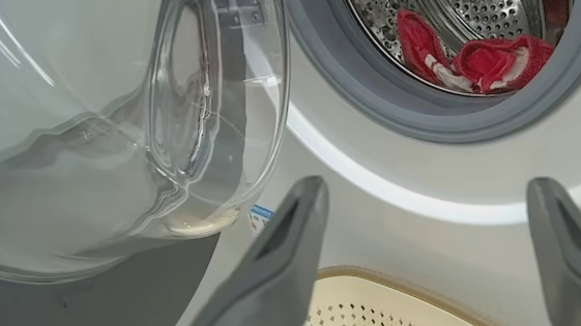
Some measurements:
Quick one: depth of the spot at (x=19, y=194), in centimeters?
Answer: 22.1 centimeters.
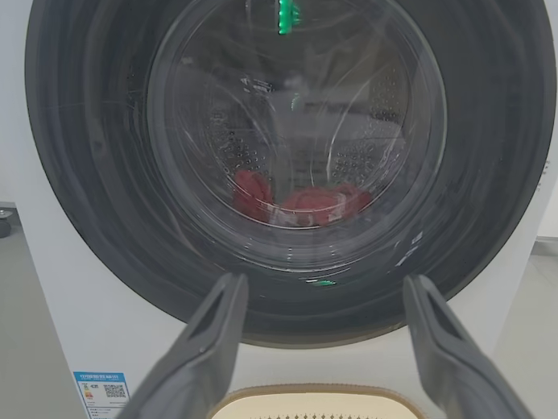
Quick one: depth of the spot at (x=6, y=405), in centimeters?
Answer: 61.8 centimeters.
